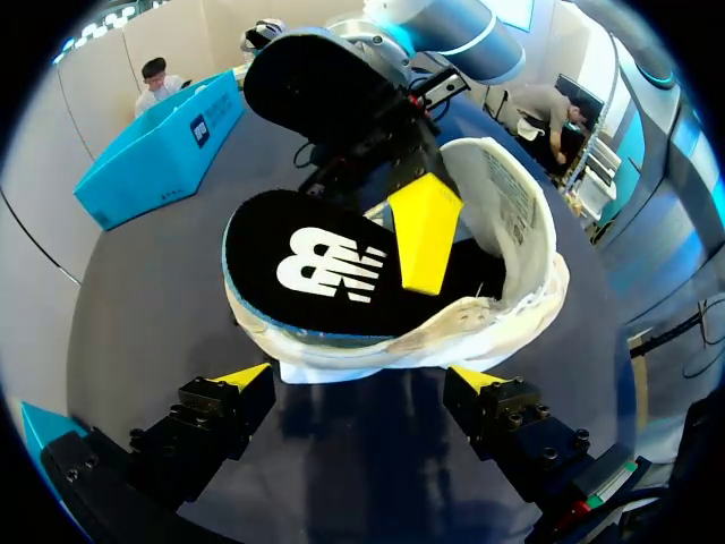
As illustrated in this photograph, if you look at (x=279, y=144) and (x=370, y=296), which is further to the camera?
(x=279, y=144)

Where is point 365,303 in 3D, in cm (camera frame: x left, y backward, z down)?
(-0.2, -9.0, 1.0)

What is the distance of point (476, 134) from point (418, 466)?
0.544 m

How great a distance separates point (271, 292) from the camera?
0.071 meters

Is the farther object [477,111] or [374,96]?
[477,111]

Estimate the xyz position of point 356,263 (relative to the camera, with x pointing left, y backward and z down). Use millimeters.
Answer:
(2, -92, -5)

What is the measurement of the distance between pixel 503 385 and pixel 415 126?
11.7cm

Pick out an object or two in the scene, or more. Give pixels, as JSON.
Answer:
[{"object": "insole", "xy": [312, 266]}]

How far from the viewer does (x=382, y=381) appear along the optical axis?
0.606 ft

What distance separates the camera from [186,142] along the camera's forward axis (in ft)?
0.854

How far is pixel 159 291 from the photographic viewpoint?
8.83 inches

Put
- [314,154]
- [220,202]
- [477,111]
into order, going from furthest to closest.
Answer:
[477,111], [220,202], [314,154]

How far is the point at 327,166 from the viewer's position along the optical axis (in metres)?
0.140

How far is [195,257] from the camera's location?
24.7 centimetres

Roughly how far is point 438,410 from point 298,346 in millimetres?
136

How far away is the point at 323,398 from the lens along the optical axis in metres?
0.178

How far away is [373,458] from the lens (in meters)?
0.153

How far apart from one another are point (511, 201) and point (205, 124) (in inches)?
19.08
